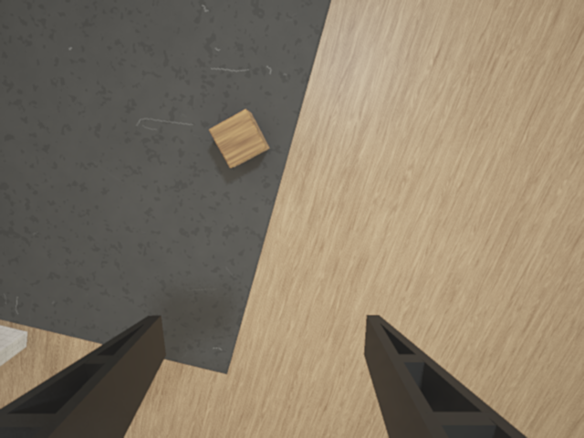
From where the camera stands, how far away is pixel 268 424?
124.6 cm

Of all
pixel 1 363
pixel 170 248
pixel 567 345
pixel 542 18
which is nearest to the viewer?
pixel 170 248

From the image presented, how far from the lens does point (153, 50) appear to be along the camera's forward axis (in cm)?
22.6

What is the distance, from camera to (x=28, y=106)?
23.6 centimetres

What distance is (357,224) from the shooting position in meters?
1.033

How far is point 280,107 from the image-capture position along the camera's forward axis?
0.771 feet

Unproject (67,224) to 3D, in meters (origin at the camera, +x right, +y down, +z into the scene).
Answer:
(-0.197, 0.004, 0.259)

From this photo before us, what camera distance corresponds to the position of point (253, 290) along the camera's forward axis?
109.7 centimetres

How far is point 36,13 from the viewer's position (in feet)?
0.721

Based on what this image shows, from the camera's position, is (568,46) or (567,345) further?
(567,345)

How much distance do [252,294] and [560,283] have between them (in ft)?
3.731

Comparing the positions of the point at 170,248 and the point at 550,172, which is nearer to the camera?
the point at 170,248

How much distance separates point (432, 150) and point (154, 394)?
4.655 ft

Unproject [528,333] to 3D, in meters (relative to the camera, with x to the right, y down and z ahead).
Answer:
(0.912, 0.441, 1.136)

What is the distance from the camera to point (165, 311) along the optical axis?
279mm

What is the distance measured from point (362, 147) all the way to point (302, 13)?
2.588 feet

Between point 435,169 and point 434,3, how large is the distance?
0.488 metres
